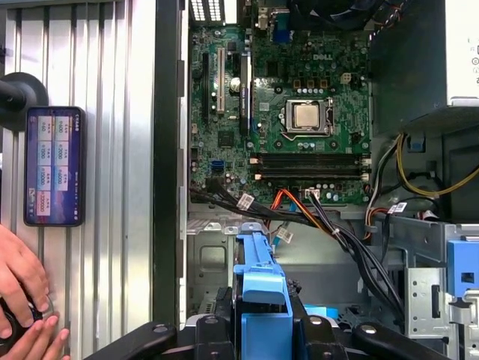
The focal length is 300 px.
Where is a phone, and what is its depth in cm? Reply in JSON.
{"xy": [55, 167], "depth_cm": 40.6}
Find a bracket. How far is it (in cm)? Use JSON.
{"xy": [262, 288], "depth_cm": 11.4}
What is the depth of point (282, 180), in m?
0.40
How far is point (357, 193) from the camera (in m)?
0.40
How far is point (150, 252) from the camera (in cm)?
40.9
